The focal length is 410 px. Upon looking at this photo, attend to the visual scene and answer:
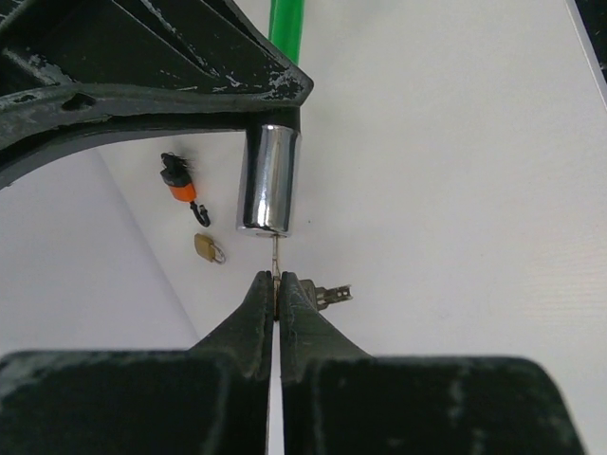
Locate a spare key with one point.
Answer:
(329, 294)

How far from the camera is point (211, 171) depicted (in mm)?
506

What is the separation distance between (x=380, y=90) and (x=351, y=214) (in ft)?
0.390

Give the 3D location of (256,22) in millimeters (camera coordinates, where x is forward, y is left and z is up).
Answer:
(359, 42, 182)

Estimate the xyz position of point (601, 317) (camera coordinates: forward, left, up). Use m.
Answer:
(0.279, -0.198, -0.060)

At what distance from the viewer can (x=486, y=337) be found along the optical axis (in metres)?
0.346

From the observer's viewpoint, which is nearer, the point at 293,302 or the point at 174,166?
the point at 293,302

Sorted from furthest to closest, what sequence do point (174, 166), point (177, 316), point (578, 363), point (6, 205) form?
point (177, 316) > point (6, 205) > point (174, 166) > point (578, 363)

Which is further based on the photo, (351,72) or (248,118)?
(351,72)

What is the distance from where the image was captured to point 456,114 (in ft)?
0.930

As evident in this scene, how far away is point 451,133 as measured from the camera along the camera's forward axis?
291 millimetres

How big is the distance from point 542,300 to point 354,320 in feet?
0.643

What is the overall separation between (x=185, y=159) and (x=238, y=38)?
412 mm

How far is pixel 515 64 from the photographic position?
249 millimetres

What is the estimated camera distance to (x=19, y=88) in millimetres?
105

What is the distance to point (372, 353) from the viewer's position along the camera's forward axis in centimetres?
45.2

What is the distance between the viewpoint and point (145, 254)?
2.476 feet

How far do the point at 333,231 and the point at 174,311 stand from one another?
1.565ft
